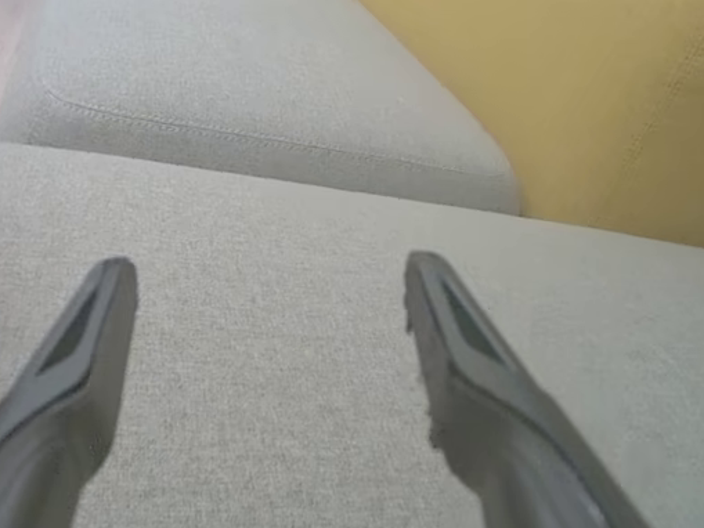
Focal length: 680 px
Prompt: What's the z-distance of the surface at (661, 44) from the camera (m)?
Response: 0.695

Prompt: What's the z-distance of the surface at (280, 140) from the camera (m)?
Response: 0.650

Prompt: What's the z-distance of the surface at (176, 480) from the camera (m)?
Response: 0.248

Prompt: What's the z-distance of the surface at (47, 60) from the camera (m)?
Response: 0.627

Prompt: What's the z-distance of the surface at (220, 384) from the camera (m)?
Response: 0.290

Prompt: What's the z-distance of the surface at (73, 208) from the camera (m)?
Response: 0.367

